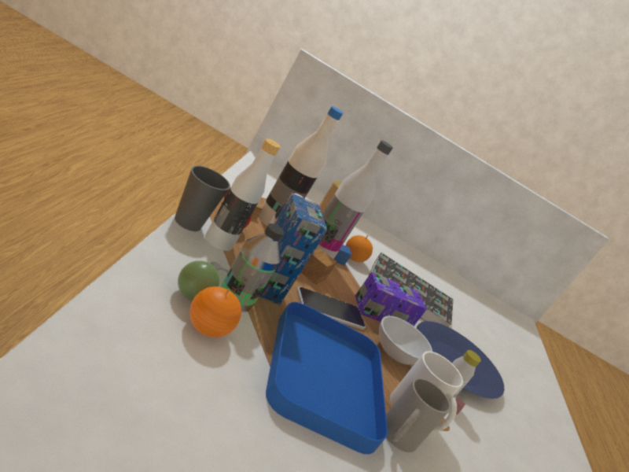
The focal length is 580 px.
What distance separates the tray seen at (x=328, y=379) from the bottle seen at (x=241, y=200), in cm? Return JSON.
=> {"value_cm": 36.4}
How far is the ball seen at (x=196, y=278) from the box seen at (x=294, y=245), in cm? Return JSON.
=> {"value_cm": 18.8}
what's the real distance the point at (x=389, y=265) to the point at (x=188, y=208)
In cm, please. Return JSON.
=> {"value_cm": 55.1}
Quick check: how far is the point at (x=274, y=200) from the point at (x=291, y=259), in cm? Return JSON.
=> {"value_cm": 31.0}
Of the bottle seen at (x=241, y=200) and the ball seen at (x=196, y=278), which has the smaller depth? Return JSON.
=> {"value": "ball"}
I want to know how far the tray seen at (x=328, y=379) is from the camera. In cm, please. Return JSON.
=> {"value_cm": 96.1}
Tell me if the point at (x=274, y=200) is farther away than the box seen at (x=294, y=245). Return JSON.
=> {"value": true}
What's the camera depth reading for the point at (x=193, y=334), in cm? Return JSON.
=> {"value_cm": 88.3}
